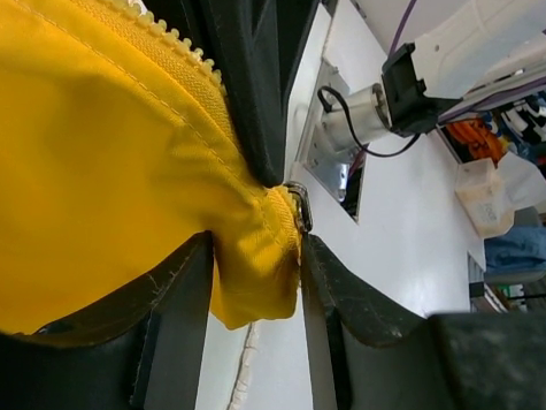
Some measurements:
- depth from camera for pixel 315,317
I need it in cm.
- Maybe 10.5 cm.
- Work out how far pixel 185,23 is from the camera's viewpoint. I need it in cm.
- 11.0 cm from the camera.
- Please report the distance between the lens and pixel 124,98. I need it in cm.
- It's 10.2 cm away.
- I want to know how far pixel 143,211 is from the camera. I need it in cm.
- 13.8 cm.
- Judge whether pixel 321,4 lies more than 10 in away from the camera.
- yes
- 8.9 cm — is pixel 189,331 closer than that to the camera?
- no
